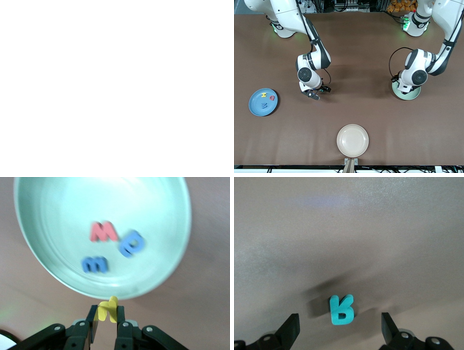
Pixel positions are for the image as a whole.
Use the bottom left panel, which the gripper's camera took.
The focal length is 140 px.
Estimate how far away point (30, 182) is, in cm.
15.5
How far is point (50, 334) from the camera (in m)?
0.10
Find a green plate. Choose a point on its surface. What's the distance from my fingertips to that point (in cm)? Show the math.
Where the fingertips would meet: at (107, 317), depth ≈ 16.4 cm
Green plate: at (53, 220), depth ≈ 18.6 cm
Ahead = object depth - fingertip depth = 18.6 - 16.4 = 2.2 cm
Right of the fingertips ≈ -7.3 cm
Down from the fingertips ≈ -12.1 cm
Straight-line distance = √(ahead² + right² + down²) = √(2.2² + (-7.3)² + (-12.1)²) = 14.3 cm
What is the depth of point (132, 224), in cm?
16.8
